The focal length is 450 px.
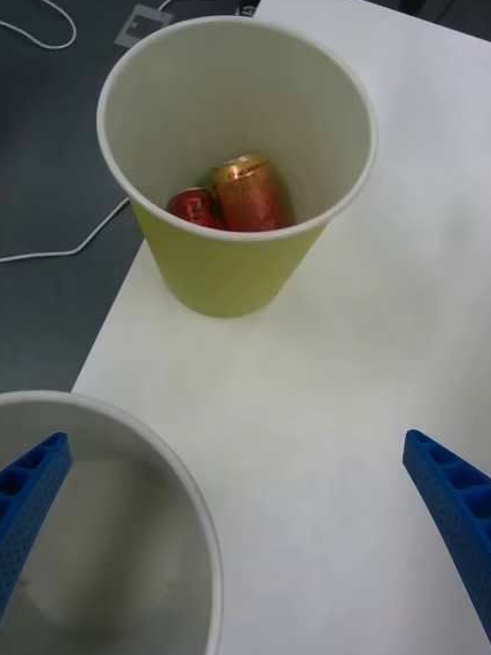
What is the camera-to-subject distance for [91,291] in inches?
52.50

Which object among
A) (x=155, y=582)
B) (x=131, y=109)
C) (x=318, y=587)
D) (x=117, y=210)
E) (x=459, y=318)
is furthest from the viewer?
(x=117, y=210)

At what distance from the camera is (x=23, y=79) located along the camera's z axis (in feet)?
5.202

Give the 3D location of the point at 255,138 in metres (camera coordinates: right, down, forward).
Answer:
(0.010, -0.203, 0.477)

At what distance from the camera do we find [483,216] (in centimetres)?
60.8

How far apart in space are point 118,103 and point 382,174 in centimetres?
39.6

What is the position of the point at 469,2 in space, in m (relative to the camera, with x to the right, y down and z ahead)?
(0.999, -1.447, 1.966)

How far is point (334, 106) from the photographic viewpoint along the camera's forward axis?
0.381 meters

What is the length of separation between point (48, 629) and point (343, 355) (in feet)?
1.258

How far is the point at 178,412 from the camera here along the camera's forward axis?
48.6cm

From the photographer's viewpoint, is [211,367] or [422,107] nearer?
[211,367]

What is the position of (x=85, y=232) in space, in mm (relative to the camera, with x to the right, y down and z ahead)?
(-502, -300, 1400)

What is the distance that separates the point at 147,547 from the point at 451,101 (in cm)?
72.6

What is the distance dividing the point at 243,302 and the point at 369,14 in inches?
23.22

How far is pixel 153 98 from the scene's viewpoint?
1.285 feet

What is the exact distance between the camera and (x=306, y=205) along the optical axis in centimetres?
48.1

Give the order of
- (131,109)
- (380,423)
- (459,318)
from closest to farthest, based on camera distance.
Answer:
(131,109) → (380,423) → (459,318)

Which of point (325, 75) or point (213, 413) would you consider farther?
point (213, 413)

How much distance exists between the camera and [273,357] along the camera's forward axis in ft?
1.692

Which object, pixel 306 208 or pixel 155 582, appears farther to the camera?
pixel 306 208

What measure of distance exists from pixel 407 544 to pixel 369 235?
360 mm

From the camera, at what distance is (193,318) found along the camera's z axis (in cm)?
52.2

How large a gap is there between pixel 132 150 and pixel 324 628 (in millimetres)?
476
